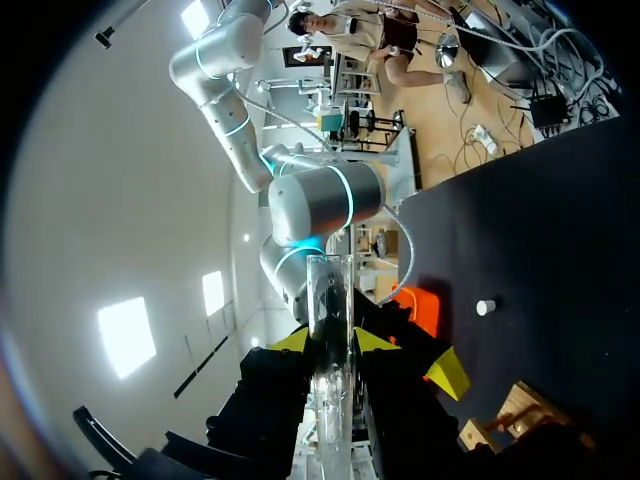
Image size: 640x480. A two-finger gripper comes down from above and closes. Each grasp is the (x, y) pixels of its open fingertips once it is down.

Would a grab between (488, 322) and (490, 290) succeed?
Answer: Yes

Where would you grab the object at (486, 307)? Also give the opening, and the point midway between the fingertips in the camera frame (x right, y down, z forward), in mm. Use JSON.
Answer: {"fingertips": [[487, 292], [491, 320]], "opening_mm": 43, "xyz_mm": [237, 83, 244]}

